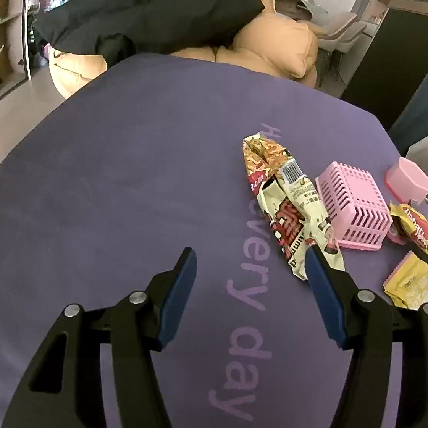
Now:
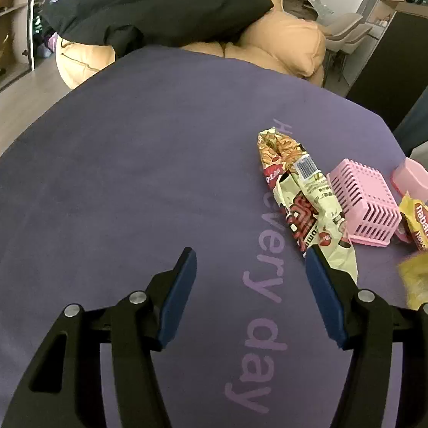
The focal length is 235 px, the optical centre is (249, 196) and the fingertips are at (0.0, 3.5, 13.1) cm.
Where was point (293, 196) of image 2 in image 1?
[279, 202]
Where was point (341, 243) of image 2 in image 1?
[327, 249]
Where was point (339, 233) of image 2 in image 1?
[325, 239]
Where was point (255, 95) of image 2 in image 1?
[245, 100]
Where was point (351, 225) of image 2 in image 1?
[339, 229]
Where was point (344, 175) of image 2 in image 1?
[332, 179]
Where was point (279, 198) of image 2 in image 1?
[262, 205]
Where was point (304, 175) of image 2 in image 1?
[290, 180]
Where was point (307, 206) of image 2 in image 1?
[293, 212]
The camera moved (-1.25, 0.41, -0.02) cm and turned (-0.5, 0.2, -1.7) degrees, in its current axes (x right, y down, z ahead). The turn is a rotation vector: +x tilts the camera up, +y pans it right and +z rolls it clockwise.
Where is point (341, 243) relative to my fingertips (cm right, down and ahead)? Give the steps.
Match in image 1: (327, 249)
Lens distortion: too large to triangulate
Depth: about 15.6 cm
Right of the camera: about 6.5 cm
Down from the camera: about 3.4 cm
Offset = (right, down, depth) - fingertips = (6.5, 3.4, 15.6) - (0.0, 3.5, 13.1) = (6.5, -0.1, 2.5) cm
Between the fingers? no
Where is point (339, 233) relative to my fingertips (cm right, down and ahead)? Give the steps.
Match in image 1: (325, 239)
Lens distortion: too large to triangulate
Depth: about 15.9 cm
Right of the camera: about 6.5 cm
Down from the camera: about 2.7 cm
Offset = (right, down, depth) - fingertips = (6.5, 2.7, 15.9) - (0.0, 3.5, 13.1) = (6.5, -0.8, 2.8) cm
Between the fingers? no
